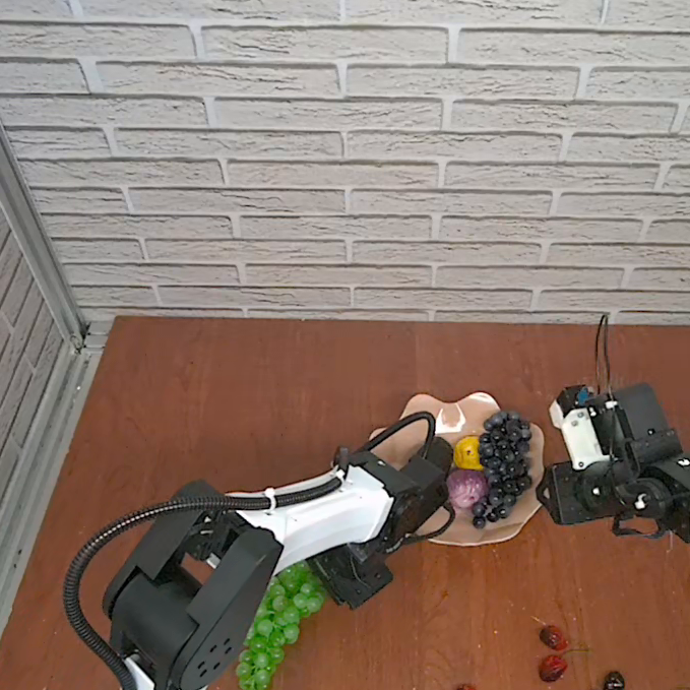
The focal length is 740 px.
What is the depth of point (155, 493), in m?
1.031
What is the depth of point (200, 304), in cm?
124.4
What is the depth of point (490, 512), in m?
0.974
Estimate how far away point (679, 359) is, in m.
1.244
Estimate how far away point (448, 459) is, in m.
1.038
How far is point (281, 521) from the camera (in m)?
0.564
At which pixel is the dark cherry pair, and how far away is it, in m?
(614, 683), 0.849 m
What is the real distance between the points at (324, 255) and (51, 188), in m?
0.409
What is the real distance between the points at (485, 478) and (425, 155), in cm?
46.1
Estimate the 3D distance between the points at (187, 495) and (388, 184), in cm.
67.6
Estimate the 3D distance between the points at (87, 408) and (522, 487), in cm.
67.4
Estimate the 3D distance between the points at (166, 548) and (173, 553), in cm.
0.8
